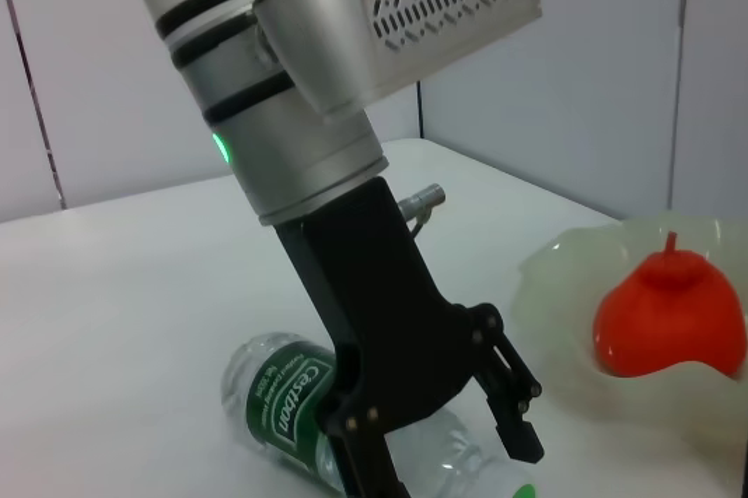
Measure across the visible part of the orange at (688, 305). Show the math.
True size ≈ 7.8 cm
Edges: (600, 304), (740, 306)
Size in the image = √((740 - 600)² + (306 - 304)²) = 140 px
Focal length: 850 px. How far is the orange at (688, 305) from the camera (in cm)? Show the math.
Depth = focal length × true size / size in the image = 850 × 7.8 / 140 = 47.4 cm
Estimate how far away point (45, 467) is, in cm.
46.2
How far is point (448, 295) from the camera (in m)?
0.623
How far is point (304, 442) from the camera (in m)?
0.406
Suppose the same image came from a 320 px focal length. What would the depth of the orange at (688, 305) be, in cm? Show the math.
Depth = focal length × true size / size in the image = 320 × 7.8 / 140 = 17.8 cm
